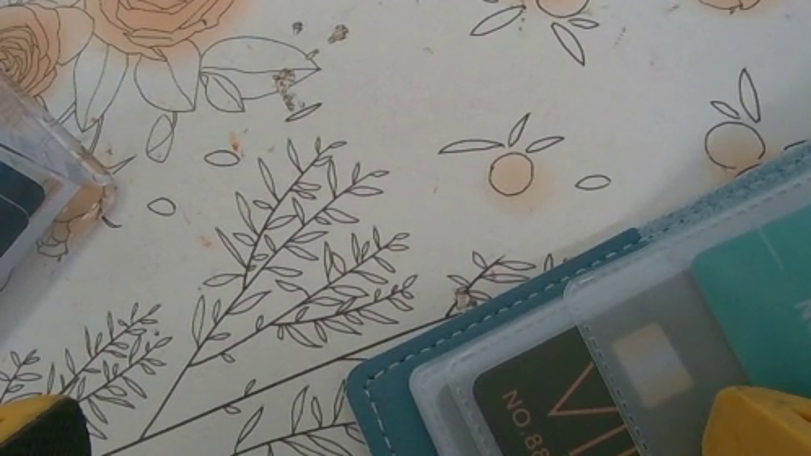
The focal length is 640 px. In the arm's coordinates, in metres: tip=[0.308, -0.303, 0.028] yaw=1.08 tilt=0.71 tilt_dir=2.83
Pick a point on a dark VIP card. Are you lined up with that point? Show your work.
Dark VIP card: pixel (567, 432)
Where the gripper would land, going straight down: (407, 415)
Error right in the picture: about 0.026 m
Error up in the picture: about -0.002 m
Picture right, in the arm's axes = (cos(yaw), sin(yaw)) = (cos(1.08), sin(1.08)) = (0.471, 0.882)
Picture up, in the arm's axes = (-sin(yaw), cos(yaw)) = (-0.882, 0.471)
Move = error right * picture right + error up * picture up = 0.026 * (0.471, 0.882) + (-0.002) * (-0.882, 0.471) = (0.014, 0.022) m
Goal = tip + move = (0.308, -0.303) + (0.014, 0.022) = (0.322, -0.281) m
Distance to move = sqrt(0.014^2 + 0.022^2) = 0.026 m
Lined up (within 0.02 m)? 0.026 >= 0.02, so no
